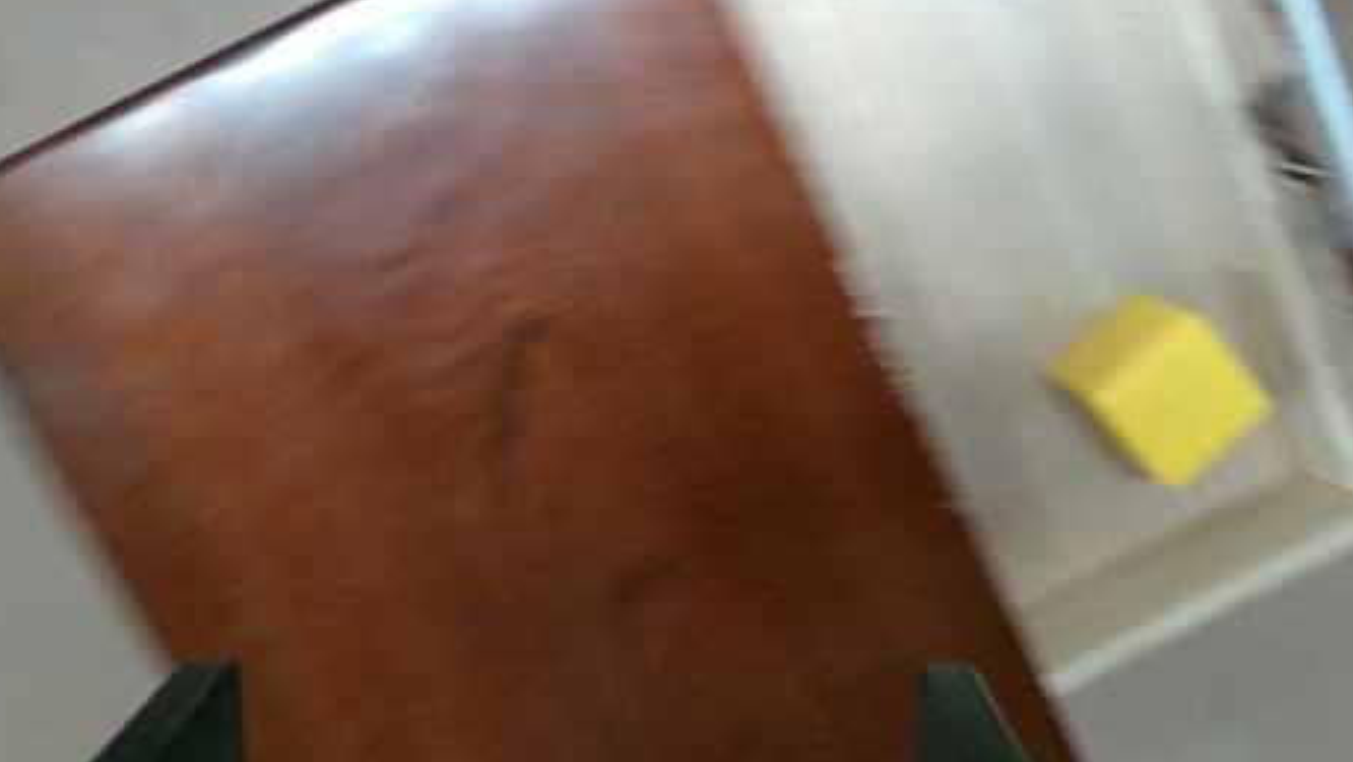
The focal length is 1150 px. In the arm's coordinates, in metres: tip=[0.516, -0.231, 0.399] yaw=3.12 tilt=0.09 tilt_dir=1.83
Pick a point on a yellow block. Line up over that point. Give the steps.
Yellow block: at (1159, 379)
Spot straight below the gripper: (605, 353)
Gap right in the image ≈ 0.203 m
Gap up in the image ≈ -0.030 m
Image right, in the arm's axes = (cos(yaw), sin(yaw)) = (cos(3.12), sin(3.12)) = (-1.000, 0.022)
Image up, in the arm's axes = (-sin(yaw), cos(yaw)) = (-0.022, -1.000)
Move = gap right × image right + gap up × image up = 0.203 × (-1.000, 0.022) + (-0.030) × (-0.022, -1.000) = (-0.202, 0.034) m
Target = tip + move = (0.516, -0.231) + (-0.202, 0.034) = (0.314, -0.197) m
Distance to move = √((-0.202)² + 0.034²) = 0.205 m
Lined up already (within 0.02 m)? 0.205 ≥ 0.02, so no
